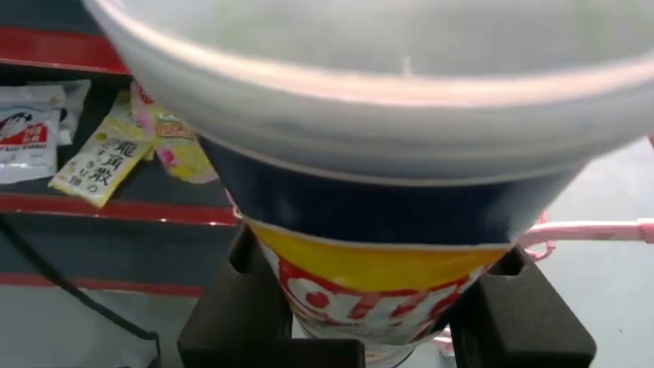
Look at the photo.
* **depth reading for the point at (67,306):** 112.3 cm.
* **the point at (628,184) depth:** 151.2 cm.
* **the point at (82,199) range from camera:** 76.5 cm.
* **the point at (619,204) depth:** 146.9 cm.
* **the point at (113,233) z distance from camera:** 115.5 cm.
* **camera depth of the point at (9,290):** 114.3 cm.
